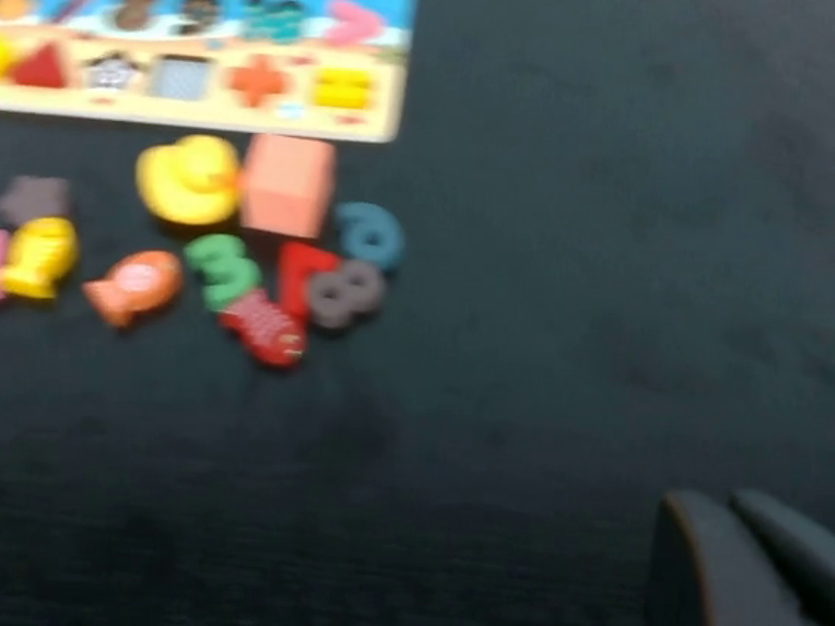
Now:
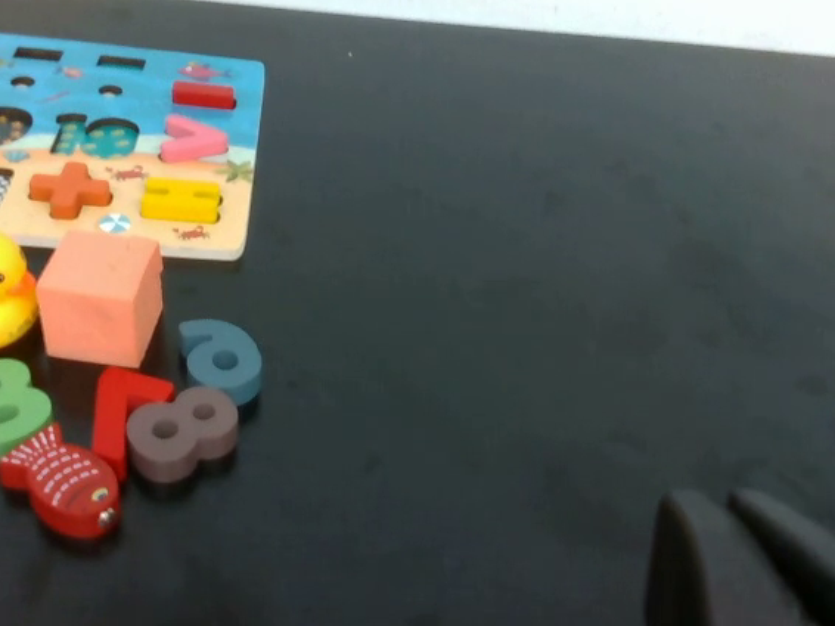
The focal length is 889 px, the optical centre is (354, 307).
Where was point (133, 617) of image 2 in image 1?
[312, 418]
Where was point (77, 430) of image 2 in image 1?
[270, 284]
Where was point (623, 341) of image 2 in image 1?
[696, 221]
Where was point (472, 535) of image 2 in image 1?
[547, 376]
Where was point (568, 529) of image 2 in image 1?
[620, 375]
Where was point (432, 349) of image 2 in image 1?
[535, 225]
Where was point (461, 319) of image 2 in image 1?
[561, 199]
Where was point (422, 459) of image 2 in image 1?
[516, 317]
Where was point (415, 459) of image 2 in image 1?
[511, 317]
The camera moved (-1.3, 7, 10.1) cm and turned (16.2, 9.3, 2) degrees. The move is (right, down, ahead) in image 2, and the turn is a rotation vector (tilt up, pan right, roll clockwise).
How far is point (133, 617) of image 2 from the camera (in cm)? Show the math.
Match in image 1: (312, 418)
Lens distortion: small
With the camera's turn undone = (312, 418) rotated by (-16.2, -9.3, -2) degrees = (163, 701)
Disparity in y = 701 - 617 = 84 px
Pixels from centre = 701 - 307 = 394 px
Depth = (focal length * move down - pixels from centre * move ahead) / disparity = (889 * 7 - 394 * 10.1) / 84 = (6223 - 3979.4) / 84 = 2243.6 / 84 = 26.7 cm
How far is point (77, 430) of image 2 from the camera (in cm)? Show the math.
Match in image 1: (270, 284)
Lens distortion: small
With the camera's turn undone = (270, 284) rotated by (-16.2, -9.3, -2) degrees = (118, 550)
Disparity in y = 550 - 430 = 120 px
Pixels from centre = 550 - 307 = 243 px
Depth = (focal length * move down - pixels from centre * move ahead) / disparity = (889 * 7 - 243 * 10.1) / 120 = (6223 - 2454.3) / 120 = 3768.7 / 120 = 31.4 cm
